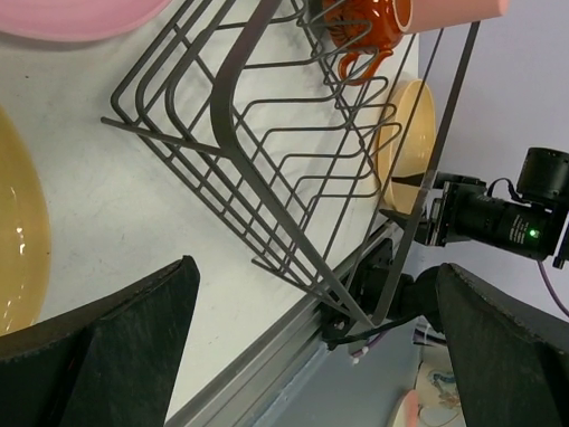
Is the cup at pixel (369, 18) on the gripper's line, within 3 centimetres?
Answer:
no
how far till the fingertips are even with the cup at pixel (369, 18)
Answer:
27.3 centimetres
